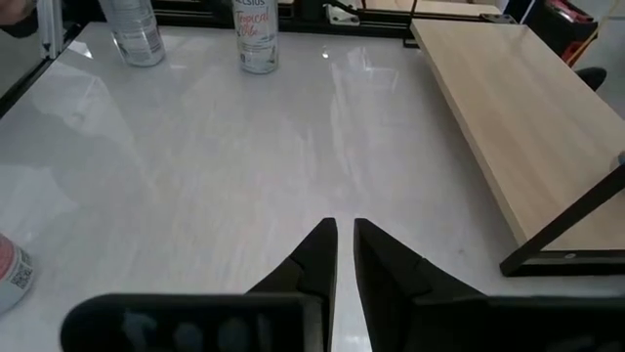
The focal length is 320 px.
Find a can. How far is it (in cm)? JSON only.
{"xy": [259, 32], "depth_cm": 39.9}
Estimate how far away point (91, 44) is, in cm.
46.9
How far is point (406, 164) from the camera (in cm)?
35.5
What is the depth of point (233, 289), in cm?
25.1
